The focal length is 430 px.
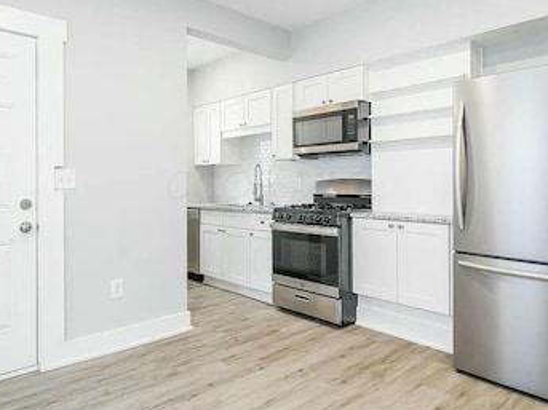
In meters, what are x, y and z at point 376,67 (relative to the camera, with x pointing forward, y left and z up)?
(3.63, -0.88, 1.19)

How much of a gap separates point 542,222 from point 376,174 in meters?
1.50

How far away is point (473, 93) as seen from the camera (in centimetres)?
256

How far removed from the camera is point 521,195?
240 centimetres

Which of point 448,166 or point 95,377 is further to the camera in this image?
point 448,166

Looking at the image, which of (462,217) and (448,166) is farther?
(448,166)

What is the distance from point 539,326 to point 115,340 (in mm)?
2661

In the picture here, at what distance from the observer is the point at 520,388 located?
8.08 ft

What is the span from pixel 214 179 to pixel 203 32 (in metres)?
2.71

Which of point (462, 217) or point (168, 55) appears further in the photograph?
point (168, 55)

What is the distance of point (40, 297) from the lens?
271cm

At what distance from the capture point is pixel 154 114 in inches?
127

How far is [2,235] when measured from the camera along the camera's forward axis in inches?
101

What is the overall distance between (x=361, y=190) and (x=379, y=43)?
1.33m

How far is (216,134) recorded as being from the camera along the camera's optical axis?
17.7ft

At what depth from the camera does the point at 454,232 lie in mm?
2711

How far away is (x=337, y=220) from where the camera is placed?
3558mm

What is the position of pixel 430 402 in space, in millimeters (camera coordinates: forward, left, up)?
(2384, -845, -1065)

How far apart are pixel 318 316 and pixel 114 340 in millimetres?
1648

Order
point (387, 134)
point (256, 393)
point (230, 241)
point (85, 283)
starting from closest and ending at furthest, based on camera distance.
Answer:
1. point (256, 393)
2. point (85, 283)
3. point (387, 134)
4. point (230, 241)

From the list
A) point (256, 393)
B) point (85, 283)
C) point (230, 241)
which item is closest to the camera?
point (256, 393)

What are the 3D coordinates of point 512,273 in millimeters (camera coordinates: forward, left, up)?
(2452, -1339, -380)

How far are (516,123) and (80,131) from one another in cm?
271
